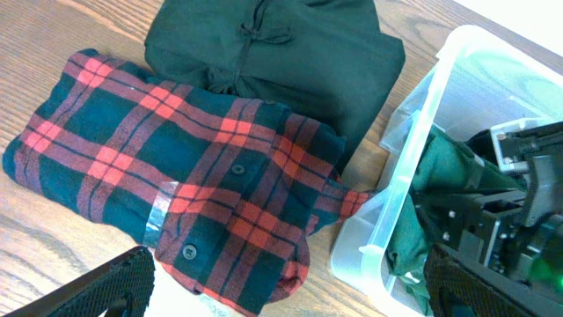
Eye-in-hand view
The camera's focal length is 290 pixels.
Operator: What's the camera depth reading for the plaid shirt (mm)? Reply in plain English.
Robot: Roughly 250 mm from the viewpoint.
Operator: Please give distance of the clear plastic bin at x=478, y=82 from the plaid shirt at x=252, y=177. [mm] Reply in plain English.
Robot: roughly 268 mm
